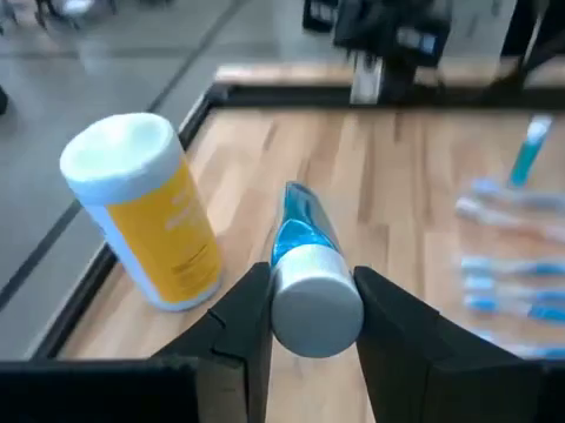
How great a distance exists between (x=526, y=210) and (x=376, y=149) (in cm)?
24.1

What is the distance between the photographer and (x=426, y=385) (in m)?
0.061

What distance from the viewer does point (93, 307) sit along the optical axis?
0.519m

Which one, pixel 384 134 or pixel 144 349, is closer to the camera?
pixel 144 349

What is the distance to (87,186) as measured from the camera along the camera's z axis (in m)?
0.347

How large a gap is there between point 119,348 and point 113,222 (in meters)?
0.193

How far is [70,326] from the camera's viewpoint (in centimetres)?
48.9

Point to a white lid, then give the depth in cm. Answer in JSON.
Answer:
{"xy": [120, 147], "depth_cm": 37.2}

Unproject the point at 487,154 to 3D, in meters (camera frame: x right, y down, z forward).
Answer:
(0.309, -0.086, 0.577)

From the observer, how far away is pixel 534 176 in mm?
537

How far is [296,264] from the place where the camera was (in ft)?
0.305

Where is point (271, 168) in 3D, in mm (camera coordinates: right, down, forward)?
(-19, -73, 651)

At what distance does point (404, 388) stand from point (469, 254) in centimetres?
44.7

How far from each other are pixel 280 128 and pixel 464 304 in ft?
1.488

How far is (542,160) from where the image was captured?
56.1 centimetres

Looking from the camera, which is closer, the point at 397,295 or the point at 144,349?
the point at 397,295

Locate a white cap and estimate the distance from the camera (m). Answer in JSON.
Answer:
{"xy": [307, 288], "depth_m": 0.085}

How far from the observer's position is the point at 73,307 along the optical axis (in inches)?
19.66

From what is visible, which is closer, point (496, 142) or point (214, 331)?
point (214, 331)
